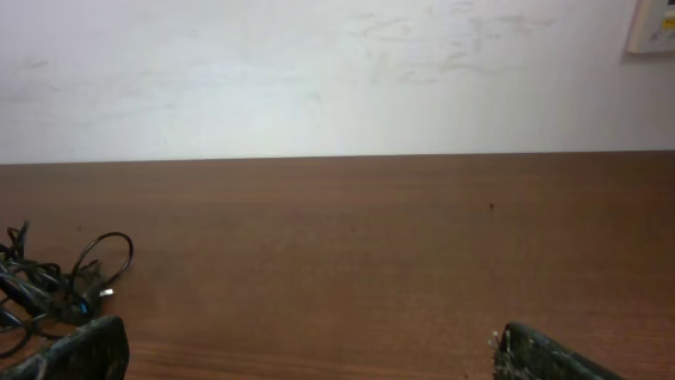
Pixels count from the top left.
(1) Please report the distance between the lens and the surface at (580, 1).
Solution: Around 51.7 centimeters.
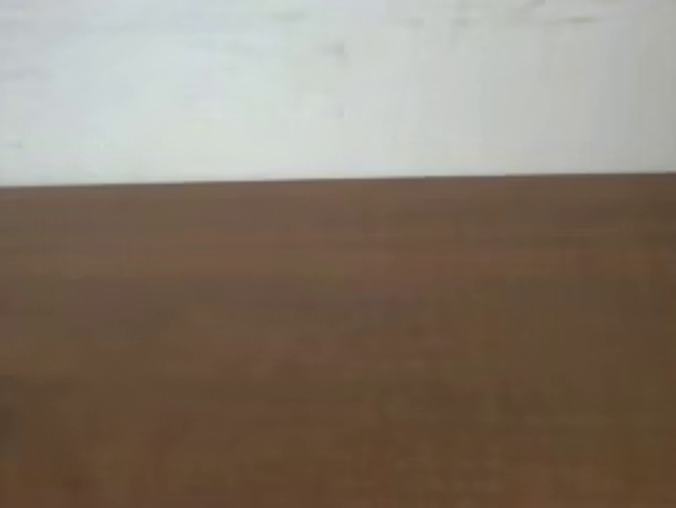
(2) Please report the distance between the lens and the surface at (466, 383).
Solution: Around 40.2 centimeters.
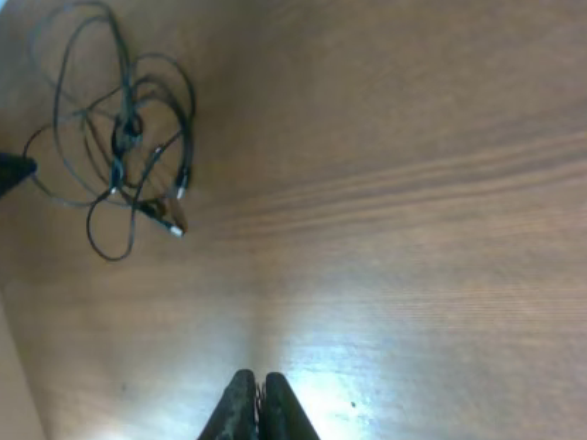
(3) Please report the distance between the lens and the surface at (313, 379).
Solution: Around 44.4 centimeters.
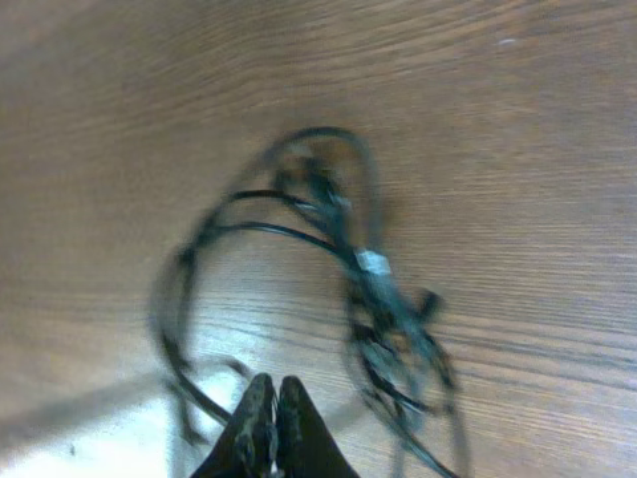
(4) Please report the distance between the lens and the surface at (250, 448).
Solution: Around 6.1 centimeters.
